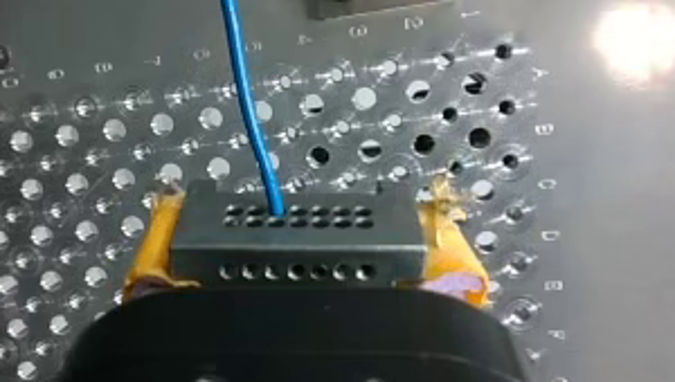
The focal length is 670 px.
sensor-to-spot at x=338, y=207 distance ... 11.9 centimeters
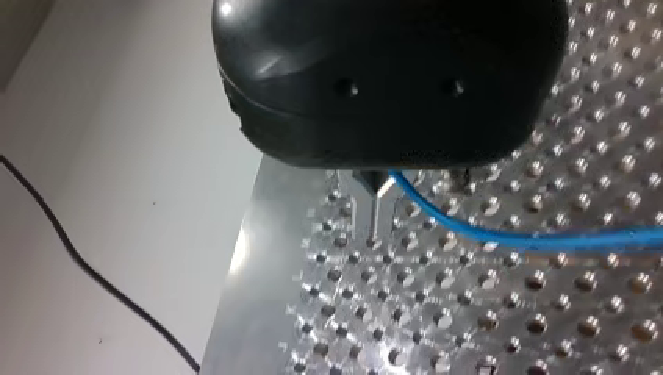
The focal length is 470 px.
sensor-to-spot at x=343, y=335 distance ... 24.1 centimeters
